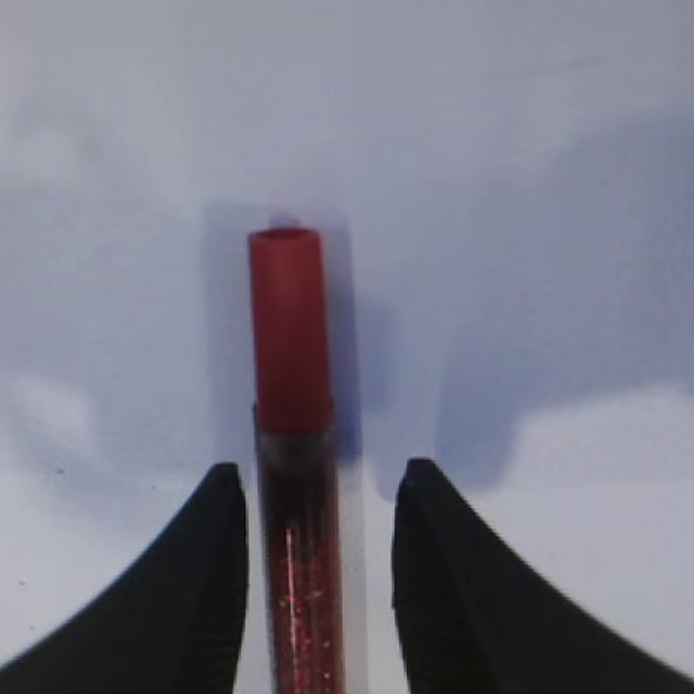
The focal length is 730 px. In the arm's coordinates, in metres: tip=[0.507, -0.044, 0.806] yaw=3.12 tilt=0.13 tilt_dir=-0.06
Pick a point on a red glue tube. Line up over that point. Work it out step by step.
Red glue tube: at (292, 447)
Spot straight below the gripper: (314, 482)
Gap right in the image ~ -0.004 m
Gap up in the image ~ 0.007 m
Image right, in the arm's axes = (cos(yaw), sin(yaw)) = (cos(3.12), sin(3.12)) = (-1.000, 0.022)
Image up, in the arm's axes = (-sin(yaw), cos(yaw)) = (-0.022, -1.000)
Move = gap right * image right + gap up * image up = -0.004 * (-1.000, 0.022) + 0.007 * (-0.022, -1.000) = (0.004, -0.007) m
Target = tip + move = (0.507, -0.044) + (0.004, -0.007) = (0.511, -0.051) m
Distance to move = sqrt(0.004**2 + (-0.007)**2) = 0.008 m
Lined up before the move (within 0.02 m)? 0.008 < 0.02, so yes
